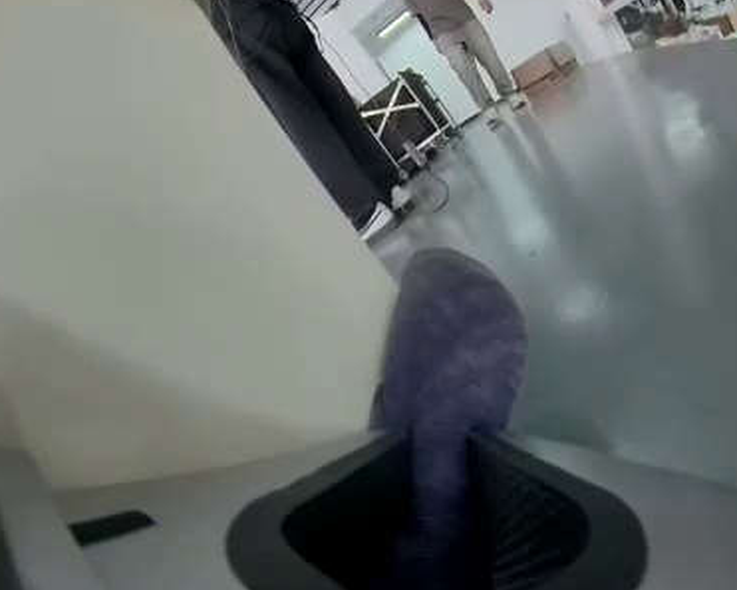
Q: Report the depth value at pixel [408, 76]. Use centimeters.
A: 219.6 cm
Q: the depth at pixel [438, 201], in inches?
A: 38.9 in
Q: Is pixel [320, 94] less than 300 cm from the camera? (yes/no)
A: yes
